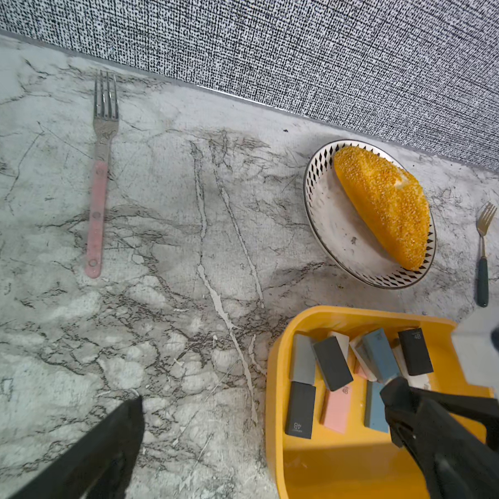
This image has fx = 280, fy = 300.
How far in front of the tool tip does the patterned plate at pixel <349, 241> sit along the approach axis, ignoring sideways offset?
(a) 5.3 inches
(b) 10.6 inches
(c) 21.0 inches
(b) 10.6 inches

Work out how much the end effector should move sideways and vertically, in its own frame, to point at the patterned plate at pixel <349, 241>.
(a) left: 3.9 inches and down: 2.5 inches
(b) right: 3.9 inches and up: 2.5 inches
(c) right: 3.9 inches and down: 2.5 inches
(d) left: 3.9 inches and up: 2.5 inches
(c) right: 3.9 inches and down: 2.5 inches

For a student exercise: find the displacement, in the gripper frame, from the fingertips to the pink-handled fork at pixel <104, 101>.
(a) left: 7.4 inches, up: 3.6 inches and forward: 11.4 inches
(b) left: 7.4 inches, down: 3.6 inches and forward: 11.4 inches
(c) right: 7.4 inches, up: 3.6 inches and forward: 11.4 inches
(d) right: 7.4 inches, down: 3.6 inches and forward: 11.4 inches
(a) left: 7.4 inches, up: 3.6 inches and forward: 11.4 inches

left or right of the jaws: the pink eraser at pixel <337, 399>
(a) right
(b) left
(a) right

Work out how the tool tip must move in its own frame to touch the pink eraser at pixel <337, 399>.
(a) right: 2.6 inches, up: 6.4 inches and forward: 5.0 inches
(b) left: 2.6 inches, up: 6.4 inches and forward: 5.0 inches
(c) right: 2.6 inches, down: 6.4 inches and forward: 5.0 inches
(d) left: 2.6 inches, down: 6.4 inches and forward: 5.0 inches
(c) right: 2.6 inches, down: 6.4 inches and forward: 5.0 inches

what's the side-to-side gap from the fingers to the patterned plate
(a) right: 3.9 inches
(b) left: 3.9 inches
(a) right: 3.9 inches

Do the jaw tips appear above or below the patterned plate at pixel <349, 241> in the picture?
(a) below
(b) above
(a) below

